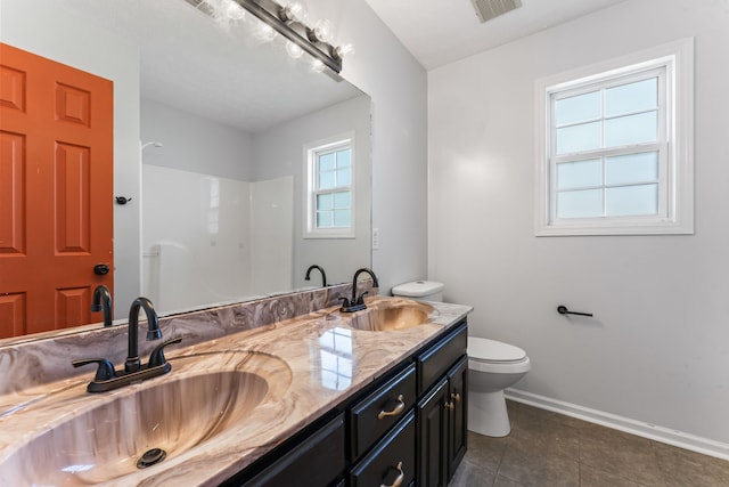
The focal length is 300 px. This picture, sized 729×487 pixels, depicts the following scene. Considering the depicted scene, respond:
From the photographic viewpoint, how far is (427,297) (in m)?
2.12

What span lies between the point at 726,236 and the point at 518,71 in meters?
1.57

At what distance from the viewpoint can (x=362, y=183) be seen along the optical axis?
1806 millimetres

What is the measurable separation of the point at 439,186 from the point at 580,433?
1.91 meters

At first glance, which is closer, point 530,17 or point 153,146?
point 153,146

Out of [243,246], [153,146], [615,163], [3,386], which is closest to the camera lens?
[3,386]

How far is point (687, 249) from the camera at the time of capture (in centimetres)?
170

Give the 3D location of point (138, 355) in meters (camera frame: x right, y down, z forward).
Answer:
(-0.59, 0.29, 0.78)

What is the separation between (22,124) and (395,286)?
1.85 m

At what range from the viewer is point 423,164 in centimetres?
250

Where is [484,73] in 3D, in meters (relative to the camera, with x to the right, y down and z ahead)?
(0.92, -1.30, 2.30)

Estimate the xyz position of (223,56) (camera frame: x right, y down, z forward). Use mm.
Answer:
(-530, -703, 1130)

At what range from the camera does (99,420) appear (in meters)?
0.63

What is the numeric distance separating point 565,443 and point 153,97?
2564mm

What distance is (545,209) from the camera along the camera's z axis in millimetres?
2096

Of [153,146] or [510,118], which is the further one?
[510,118]

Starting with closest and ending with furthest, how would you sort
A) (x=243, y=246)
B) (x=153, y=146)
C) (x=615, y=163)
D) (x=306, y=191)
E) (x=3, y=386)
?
(x=3, y=386), (x=153, y=146), (x=243, y=246), (x=306, y=191), (x=615, y=163)

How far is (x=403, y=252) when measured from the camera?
87.9 inches

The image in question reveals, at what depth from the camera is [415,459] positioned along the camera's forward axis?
1.06 m

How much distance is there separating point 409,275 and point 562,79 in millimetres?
1697

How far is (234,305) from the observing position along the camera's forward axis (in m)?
1.13

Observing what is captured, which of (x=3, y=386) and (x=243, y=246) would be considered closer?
(x=3, y=386)

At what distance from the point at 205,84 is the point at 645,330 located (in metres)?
2.62
